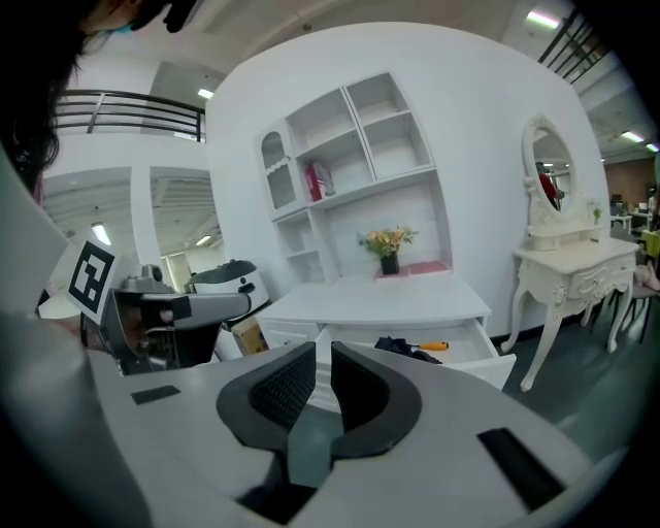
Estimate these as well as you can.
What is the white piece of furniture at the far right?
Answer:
It is an ornate white dressing table with an oval mirror.
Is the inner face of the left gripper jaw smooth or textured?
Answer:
Textured
I'd like the distance from the camera to the point at x=407, y=350.
Answer:
The depth is 38.9 centimeters.
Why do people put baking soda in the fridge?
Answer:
To absorb odors
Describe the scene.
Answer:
A gripper points toward a white desk with shelves above it and an open drawer holding a dark cloth-like item and something with an orange handle. Flowers in a dark pot stand on the desk, and an ornate vanity is off to the right. The room is large and bright, with railings on an upper level.
